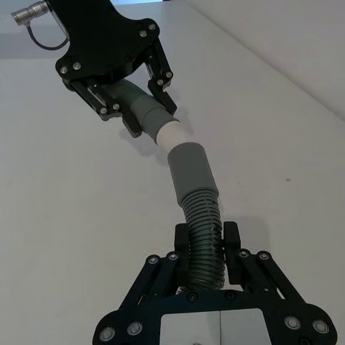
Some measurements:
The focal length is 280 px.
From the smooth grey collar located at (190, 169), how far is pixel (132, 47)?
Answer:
12.1 centimeters.
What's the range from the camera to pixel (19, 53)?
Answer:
50.9 centimeters.
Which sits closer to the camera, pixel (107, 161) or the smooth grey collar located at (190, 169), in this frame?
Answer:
The smooth grey collar located at (190, 169).
